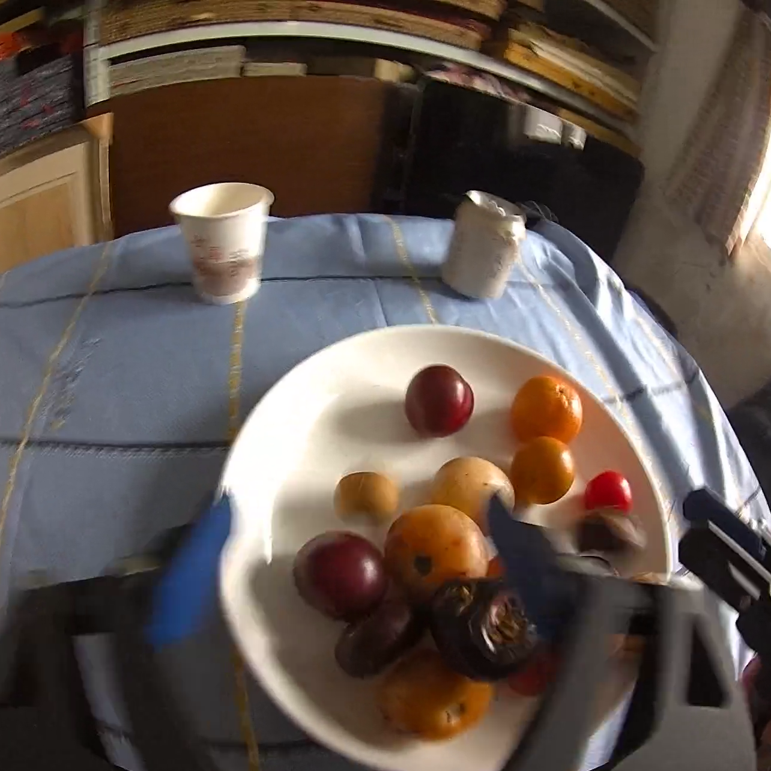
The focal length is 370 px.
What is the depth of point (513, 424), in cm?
21.7
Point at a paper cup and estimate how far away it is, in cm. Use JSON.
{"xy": [220, 241], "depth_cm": 23.3}
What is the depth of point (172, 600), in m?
0.065
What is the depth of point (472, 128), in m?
0.817
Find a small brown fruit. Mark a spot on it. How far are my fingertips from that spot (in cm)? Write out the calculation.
Where the fingertips would meet: pixel (358, 492), depth ~ 13.1 cm
Small brown fruit: pixel (367, 496), depth ~ 16.9 cm
Forward = object depth - fingertip depth = 16.9 - 13.1 = 3.8 cm
Right of the fingertips ~ 0.4 cm
Down from the fingertips ~ 1.2 cm
Straight-line distance = sqrt(forward**2 + right**2 + down**2) = sqrt(3.8**2 + 0.4**2 + 1.2**2) = 4.0 cm
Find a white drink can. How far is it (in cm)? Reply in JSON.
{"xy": [485, 249], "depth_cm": 28.8}
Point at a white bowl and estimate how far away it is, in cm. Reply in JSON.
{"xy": [315, 415], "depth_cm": 19.6}
